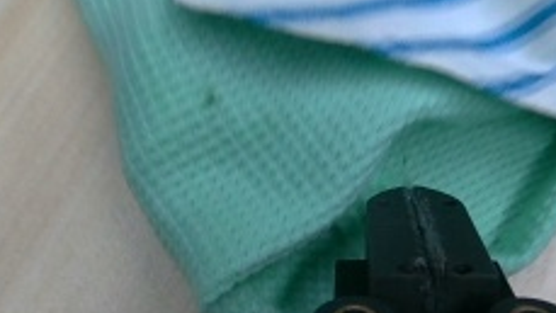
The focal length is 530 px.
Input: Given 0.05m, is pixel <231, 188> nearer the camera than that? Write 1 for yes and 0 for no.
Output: 0
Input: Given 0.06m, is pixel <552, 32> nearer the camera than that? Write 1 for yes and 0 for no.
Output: 0
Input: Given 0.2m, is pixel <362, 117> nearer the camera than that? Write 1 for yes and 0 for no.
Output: 1
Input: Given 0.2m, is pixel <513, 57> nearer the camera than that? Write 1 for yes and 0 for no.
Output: 1
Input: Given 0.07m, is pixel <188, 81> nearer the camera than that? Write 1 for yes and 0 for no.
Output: 0
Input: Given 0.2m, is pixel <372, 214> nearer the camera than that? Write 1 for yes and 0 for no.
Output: 1
